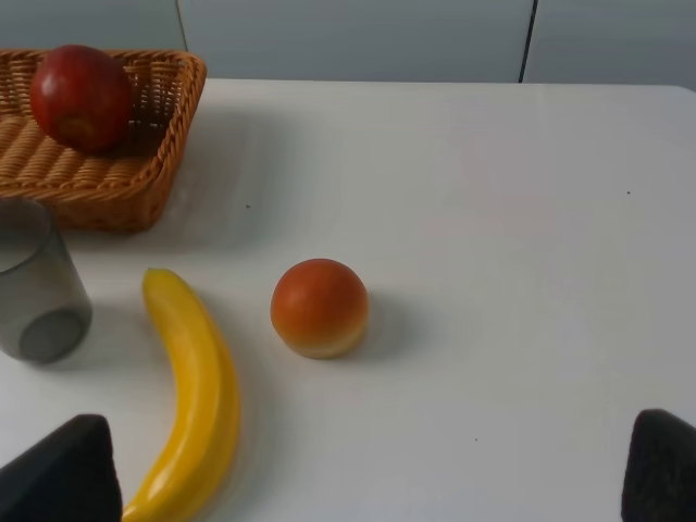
The camera is separated from point <543, 107> by 63.7 centimetres.
The camera is separated from point <346, 213> by 53.8 centimetres.
The camera is separated from point <592, 255> by 51.0 centimetres.
The camera is separated from point <561, 461> by 39.8 centimetres.
The camera is separated from point <257, 67> by 93.1 centimetres.
